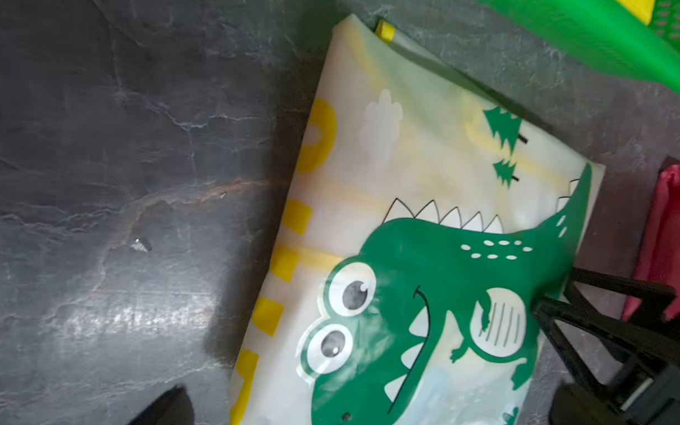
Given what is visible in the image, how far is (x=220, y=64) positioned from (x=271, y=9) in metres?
0.035

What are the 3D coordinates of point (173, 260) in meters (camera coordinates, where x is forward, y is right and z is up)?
(0.179, -0.075, -0.020)

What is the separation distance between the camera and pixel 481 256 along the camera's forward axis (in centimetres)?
21.8

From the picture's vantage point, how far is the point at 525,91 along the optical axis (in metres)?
0.269

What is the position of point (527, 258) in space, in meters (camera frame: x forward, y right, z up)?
(0.241, 0.125, -0.028)

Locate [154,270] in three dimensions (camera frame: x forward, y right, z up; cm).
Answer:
(17.6, -8.1, -2.4)

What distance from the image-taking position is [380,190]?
178 millimetres

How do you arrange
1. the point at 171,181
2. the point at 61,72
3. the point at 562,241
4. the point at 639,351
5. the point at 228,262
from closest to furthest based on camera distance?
the point at 61,72 < the point at 171,181 < the point at 228,262 < the point at 639,351 < the point at 562,241

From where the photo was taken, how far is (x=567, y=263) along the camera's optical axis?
0.267 meters

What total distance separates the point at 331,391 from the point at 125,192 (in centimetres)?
12.3

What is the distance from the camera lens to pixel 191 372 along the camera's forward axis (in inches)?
7.64

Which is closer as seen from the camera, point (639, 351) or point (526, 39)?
point (639, 351)

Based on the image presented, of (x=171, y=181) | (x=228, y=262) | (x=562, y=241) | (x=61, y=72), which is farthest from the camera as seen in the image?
(x=562, y=241)

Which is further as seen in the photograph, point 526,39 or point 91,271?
point 526,39

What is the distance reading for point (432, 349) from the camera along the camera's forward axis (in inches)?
8.29

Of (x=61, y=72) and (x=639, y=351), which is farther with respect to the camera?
(x=639, y=351)

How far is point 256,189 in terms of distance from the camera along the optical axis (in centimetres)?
19.1

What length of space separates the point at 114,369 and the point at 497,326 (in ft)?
0.686

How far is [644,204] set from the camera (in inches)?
15.77

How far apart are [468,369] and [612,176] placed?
0.262 metres

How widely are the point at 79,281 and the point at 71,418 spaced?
0.056 metres

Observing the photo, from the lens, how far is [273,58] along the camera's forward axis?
18.1 cm

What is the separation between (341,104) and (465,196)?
87 mm
